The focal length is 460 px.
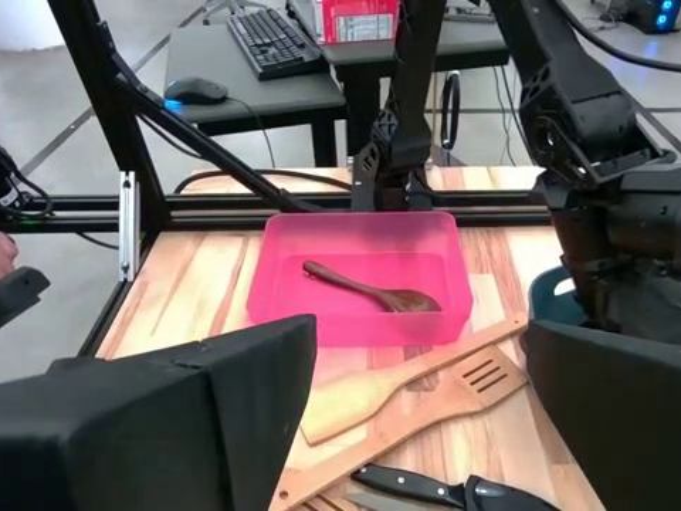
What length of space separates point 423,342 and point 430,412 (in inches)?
3.37

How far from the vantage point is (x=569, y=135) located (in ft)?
1.071

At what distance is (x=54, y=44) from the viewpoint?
3962 mm

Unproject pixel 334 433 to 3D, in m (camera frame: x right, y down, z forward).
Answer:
(-0.005, 0.181, 0.470)

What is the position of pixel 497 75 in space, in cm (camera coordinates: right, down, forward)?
(105.6, -120.7, 299.9)

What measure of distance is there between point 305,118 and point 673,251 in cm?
78.3

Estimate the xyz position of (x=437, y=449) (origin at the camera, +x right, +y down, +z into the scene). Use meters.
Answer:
(0.097, 0.192, 0.448)

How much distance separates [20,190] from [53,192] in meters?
1.910

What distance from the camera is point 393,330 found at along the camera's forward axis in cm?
52.2

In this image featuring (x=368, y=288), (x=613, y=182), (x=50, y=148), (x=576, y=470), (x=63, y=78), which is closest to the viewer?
(x=613, y=182)

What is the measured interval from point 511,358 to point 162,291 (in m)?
0.461

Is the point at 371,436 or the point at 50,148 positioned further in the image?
the point at 50,148

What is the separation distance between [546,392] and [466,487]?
0.367 meters

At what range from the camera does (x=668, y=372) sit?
6.2 centimetres

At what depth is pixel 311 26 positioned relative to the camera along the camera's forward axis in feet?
3.611

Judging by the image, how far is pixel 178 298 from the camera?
0.631m

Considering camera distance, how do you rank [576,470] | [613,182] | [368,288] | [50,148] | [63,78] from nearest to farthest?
[613,182]
[576,470]
[368,288]
[50,148]
[63,78]

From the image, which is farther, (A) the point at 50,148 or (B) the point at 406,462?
(A) the point at 50,148

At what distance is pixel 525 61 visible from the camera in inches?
13.98

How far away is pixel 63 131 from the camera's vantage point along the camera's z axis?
115.33 inches

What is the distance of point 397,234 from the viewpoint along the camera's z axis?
65.9 centimetres

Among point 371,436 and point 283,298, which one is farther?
point 283,298

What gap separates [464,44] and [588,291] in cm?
75.1
